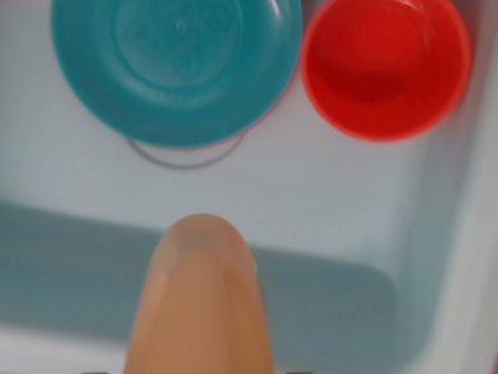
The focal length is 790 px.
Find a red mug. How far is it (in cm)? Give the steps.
Position in the image: (388, 52)
Edges: (313, 105), (459, 11)
Size in pixels = sqrt((459 - 313)^2 + (105 - 11)^2) = 174 px
Physical size: about 7.3 cm
Depth = focal length * physical size / size in pixels = 790 * 7.3 / 174 = 33.1 cm
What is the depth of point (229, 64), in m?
0.379
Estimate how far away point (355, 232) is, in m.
0.408
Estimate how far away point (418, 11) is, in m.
0.355
